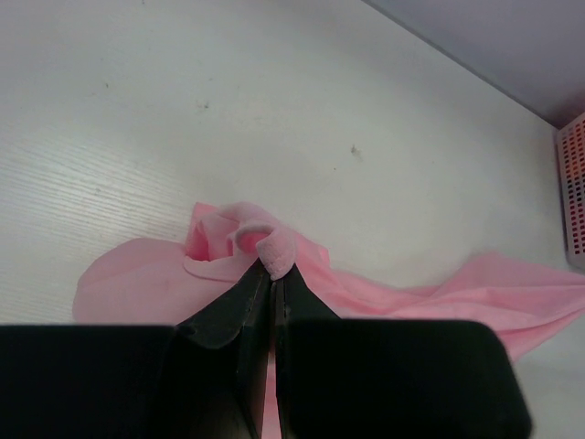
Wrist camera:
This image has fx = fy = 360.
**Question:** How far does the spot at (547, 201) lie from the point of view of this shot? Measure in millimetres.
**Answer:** 631 mm.

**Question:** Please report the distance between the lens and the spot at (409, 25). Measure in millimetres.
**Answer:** 599 mm.

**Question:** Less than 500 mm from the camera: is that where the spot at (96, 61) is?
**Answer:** Yes.

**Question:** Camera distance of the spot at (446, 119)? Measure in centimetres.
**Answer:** 55.4 cm.

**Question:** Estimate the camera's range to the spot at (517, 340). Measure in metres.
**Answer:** 0.409 m.

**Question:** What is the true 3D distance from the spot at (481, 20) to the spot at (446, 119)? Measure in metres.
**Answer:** 0.172 m.

